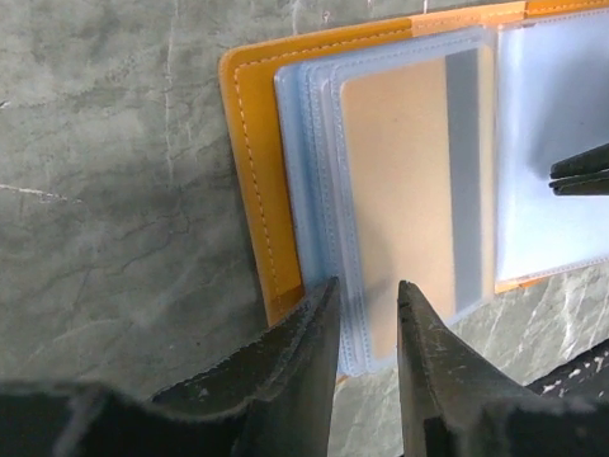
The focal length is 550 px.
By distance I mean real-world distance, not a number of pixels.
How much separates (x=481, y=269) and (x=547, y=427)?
0.513 ft

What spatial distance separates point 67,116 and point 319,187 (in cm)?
5.6

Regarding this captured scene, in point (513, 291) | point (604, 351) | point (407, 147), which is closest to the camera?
point (407, 147)

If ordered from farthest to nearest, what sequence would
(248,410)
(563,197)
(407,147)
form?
(563,197) > (407,147) > (248,410)

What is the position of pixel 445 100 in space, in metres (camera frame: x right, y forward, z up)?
(0.040, 0.149, 0.036)

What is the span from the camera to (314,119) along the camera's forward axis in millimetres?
132

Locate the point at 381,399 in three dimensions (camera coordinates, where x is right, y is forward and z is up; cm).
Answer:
(2.8, 19.5, -6.1)

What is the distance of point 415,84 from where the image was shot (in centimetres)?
14.1

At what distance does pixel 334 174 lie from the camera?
13.8 cm

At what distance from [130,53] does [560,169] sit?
12.7 centimetres

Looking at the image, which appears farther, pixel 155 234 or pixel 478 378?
pixel 155 234

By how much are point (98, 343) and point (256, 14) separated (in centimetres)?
8.6

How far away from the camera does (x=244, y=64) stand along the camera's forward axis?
5.09 inches

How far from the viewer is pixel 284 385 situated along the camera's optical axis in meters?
0.080

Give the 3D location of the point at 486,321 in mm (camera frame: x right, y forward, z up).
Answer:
(73, 212, -38)

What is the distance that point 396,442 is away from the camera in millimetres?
208

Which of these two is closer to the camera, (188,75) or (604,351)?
(188,75)

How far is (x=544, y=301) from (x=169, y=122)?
178 millimetres

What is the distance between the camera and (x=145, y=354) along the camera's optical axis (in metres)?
0.145

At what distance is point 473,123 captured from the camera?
15.7cm

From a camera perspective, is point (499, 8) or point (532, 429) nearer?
point (532, 429)

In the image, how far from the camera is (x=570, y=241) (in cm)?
19.3

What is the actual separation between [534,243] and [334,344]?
0.314 feet
